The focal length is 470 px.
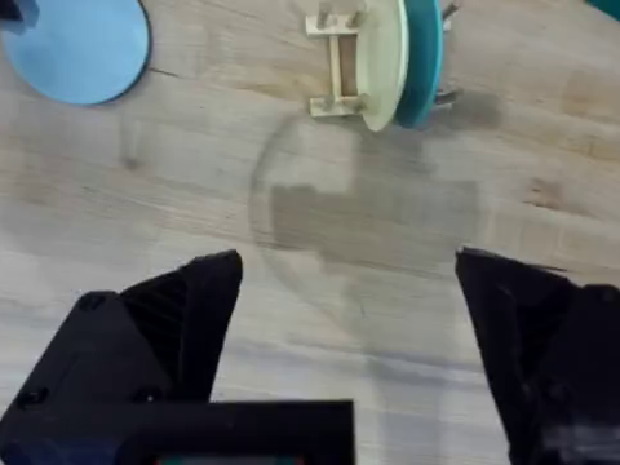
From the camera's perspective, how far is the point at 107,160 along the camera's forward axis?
43.1 cm

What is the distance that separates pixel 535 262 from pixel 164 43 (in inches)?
15.85

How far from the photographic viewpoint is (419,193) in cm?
44.3

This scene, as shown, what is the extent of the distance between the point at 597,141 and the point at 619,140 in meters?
0.023

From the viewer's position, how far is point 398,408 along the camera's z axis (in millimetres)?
483

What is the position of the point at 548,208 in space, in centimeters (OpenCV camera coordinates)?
(23.5, -2.4, 44.9)

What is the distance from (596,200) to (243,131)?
349 mm

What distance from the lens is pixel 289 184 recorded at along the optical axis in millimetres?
438

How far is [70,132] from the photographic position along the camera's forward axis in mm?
425

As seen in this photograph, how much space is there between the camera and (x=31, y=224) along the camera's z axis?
0.439m

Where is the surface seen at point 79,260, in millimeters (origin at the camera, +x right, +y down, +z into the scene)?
(-208, 25, 446)

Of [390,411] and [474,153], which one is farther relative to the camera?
[390,411]

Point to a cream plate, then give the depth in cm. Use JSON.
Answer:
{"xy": [381, 58], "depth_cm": 34.8}

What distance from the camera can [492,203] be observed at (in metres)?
0.446

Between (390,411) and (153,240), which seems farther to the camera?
(390,411)

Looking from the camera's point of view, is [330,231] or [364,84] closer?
[364,84]

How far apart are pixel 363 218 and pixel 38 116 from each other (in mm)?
297

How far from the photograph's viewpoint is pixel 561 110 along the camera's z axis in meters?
0.431
